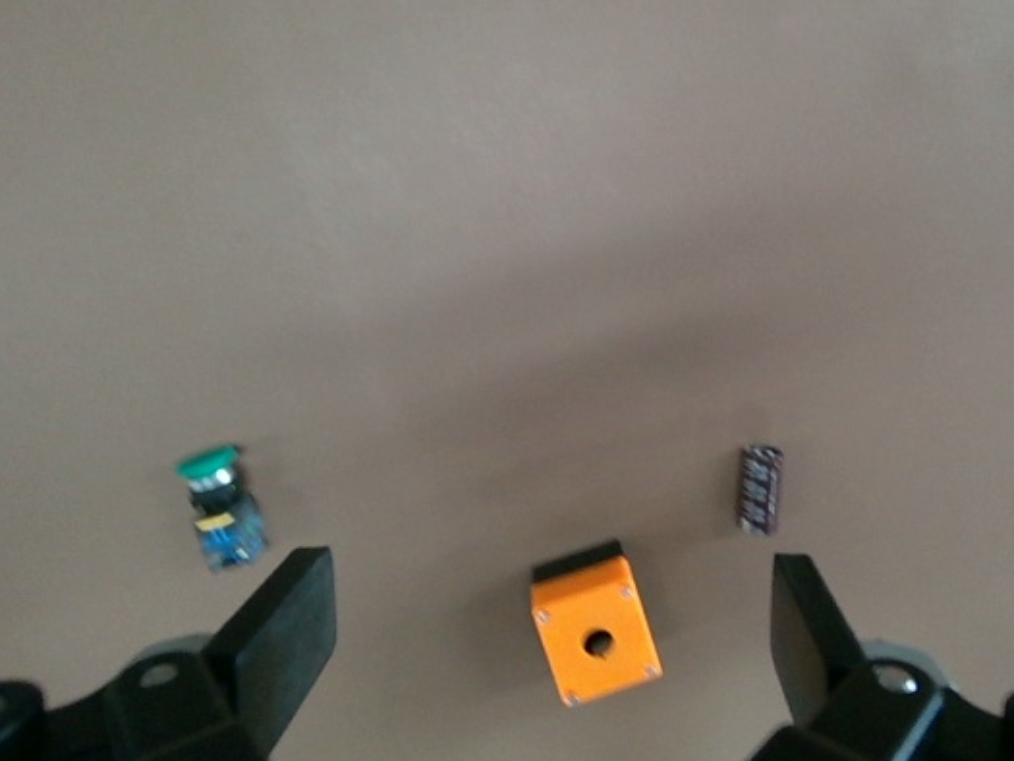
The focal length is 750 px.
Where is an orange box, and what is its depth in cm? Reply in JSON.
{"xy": [593, 630], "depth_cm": 52.3}
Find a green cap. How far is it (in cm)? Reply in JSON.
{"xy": [199, 466], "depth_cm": 49.3}
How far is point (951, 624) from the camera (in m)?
0.623
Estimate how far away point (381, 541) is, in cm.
54.9
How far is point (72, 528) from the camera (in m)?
0.519
